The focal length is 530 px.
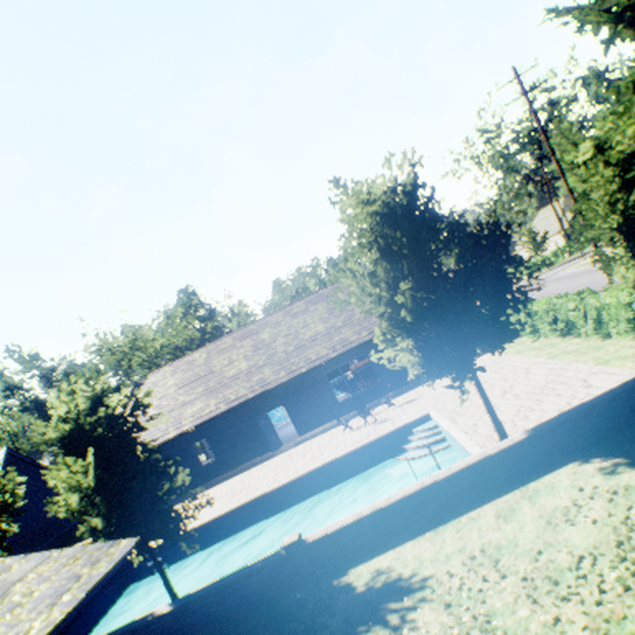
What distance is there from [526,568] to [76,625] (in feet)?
54.8

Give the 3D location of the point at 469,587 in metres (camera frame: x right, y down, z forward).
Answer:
(2.46, 4.38, 8.05)

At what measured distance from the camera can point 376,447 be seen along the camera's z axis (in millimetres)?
21450

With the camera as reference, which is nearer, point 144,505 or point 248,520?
point 144,505

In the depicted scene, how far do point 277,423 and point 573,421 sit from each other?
3212 centimetres

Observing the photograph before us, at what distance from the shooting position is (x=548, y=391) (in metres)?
16.3

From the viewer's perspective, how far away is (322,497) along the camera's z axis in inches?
846

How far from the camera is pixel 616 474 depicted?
9.38 m

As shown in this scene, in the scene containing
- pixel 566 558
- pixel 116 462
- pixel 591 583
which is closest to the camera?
pixel 591 583

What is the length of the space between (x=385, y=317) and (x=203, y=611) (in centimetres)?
798

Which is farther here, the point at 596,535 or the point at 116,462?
the point at 116,462

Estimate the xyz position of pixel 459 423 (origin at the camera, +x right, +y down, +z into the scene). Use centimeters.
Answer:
(493, 371, 1776)

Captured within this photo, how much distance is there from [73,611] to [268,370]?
27.7 meters

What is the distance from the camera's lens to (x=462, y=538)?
9.81 meters

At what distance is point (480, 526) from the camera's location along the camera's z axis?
9.91m

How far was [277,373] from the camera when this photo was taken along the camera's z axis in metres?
32.1

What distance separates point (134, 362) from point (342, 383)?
38.7 metres

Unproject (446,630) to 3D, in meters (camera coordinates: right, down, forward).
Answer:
(1.91, 4.67, 7.36)

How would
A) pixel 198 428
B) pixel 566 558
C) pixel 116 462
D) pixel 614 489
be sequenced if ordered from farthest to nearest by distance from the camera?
pixel 198 428 → pixel 116 462 → pixel 614 489 → pixel 566 558

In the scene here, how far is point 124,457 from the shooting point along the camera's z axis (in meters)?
12.3

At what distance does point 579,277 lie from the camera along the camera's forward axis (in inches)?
1635

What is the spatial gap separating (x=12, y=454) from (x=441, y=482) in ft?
121

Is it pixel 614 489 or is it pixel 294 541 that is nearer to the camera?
pixel 614 489
